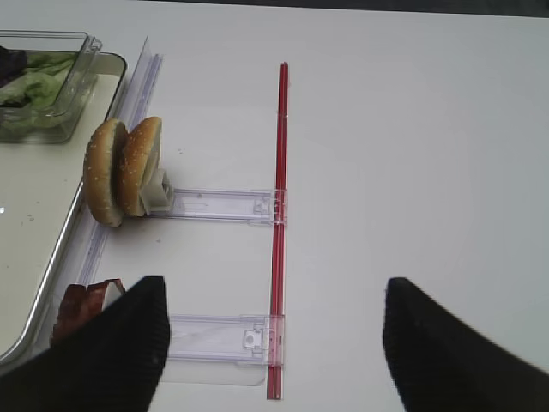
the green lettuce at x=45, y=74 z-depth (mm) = 477
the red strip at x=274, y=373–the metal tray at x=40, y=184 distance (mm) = 288
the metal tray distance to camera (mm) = 414
